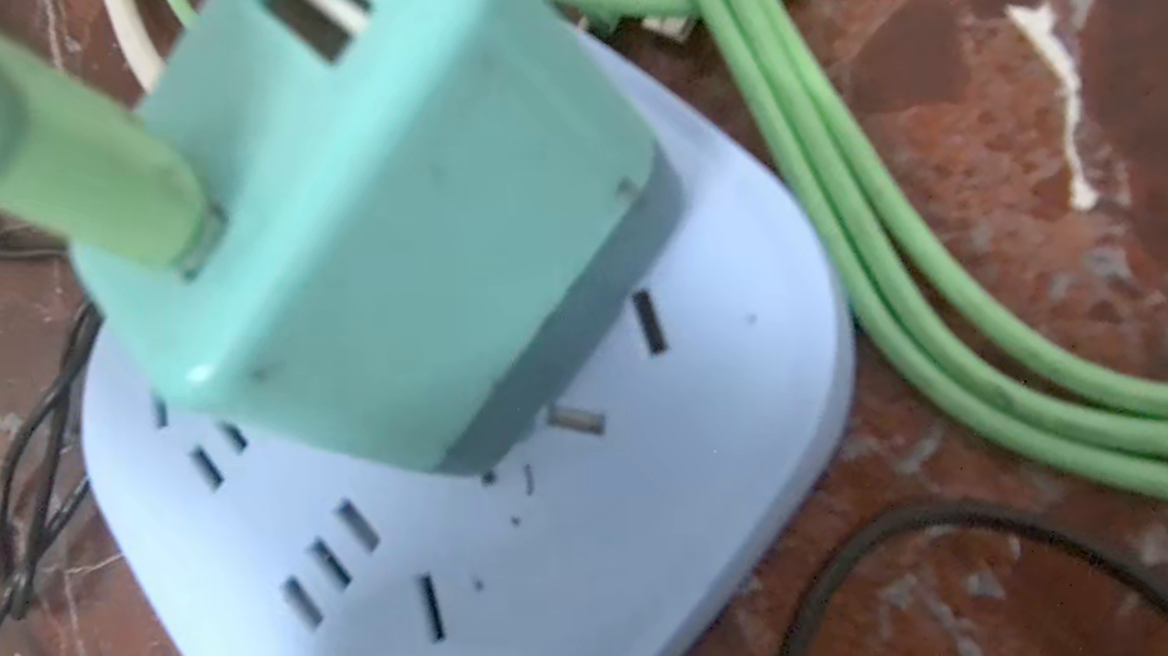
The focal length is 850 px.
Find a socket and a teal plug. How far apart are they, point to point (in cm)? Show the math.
Socket: pixel (421, 629), depth ≈ 10.2 cm
Teal plug: pixel (437, 182), depth ≈ 6.8 cm
Gap across the image ≈ 4.5 cm
Depth gap = 10.2 - 6.8 = 3.4 cm
Total distance = √(gap across the image² + depth gap²) = √(4.5² + 3.4²) = 5.6 cm
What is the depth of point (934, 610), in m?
0.10
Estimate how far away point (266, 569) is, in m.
0.11
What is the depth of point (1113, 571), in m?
0.10
